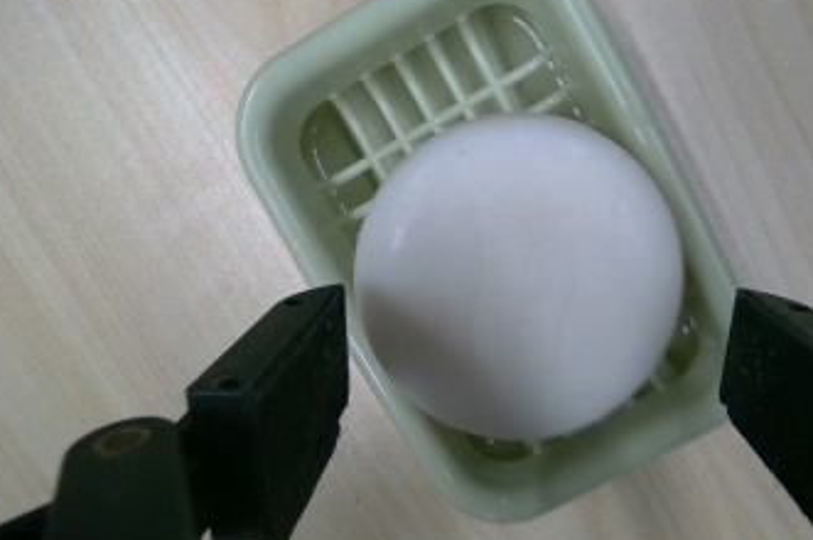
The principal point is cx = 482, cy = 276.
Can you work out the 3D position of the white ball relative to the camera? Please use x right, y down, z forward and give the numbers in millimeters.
(7, 0, 100)
